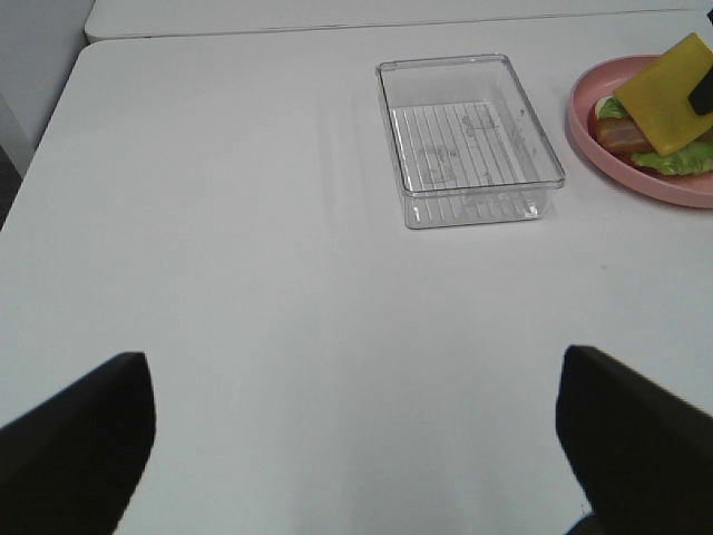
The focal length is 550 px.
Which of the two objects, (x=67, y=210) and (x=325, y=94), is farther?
(x=325, y=94)

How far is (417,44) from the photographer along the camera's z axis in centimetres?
66.7

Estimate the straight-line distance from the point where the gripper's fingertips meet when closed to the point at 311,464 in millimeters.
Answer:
254

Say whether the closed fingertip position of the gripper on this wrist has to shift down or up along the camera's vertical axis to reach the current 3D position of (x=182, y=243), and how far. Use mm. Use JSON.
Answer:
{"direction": "up", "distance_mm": 31}

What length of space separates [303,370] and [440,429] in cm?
10.2

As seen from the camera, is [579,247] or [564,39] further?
[564,39]

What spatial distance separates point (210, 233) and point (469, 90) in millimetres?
312

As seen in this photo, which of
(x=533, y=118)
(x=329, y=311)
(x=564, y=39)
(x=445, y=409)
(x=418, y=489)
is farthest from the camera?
(x=564, y=39)

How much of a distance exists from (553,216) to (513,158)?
0.08m

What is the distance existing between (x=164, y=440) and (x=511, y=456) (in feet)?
0.73

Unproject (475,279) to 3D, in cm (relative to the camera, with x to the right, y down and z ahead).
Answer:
(9.7, 2.9, 44.2)

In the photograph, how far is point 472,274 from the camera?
0.44 m

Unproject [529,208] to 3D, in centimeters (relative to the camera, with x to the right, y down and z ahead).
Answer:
(15.2, -2.9, 47.8)

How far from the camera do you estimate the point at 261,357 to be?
1.303 feet

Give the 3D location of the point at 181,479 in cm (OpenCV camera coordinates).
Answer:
(-10.7, 14.7, 34.3)

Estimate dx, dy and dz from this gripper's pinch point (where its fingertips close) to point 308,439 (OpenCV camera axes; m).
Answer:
(-0.030, 0.096, 0.238)

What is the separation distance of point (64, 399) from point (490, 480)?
30.5 centimetres

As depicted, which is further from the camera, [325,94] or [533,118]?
[325,94]

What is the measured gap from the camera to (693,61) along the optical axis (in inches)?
18.45

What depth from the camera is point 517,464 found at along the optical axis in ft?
1.14

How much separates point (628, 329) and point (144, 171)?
17.33 inches

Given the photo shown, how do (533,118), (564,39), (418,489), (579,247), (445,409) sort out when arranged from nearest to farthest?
(418,489) < (445,409) < (579,247) < (533,118) < (564,39)

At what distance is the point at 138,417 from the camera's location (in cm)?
11.2

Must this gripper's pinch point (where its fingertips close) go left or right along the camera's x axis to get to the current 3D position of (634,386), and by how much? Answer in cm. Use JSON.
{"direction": "right", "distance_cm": 4.9}

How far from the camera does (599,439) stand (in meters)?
0.10

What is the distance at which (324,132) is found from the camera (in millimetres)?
562

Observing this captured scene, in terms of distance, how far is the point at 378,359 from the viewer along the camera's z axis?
39.5cm
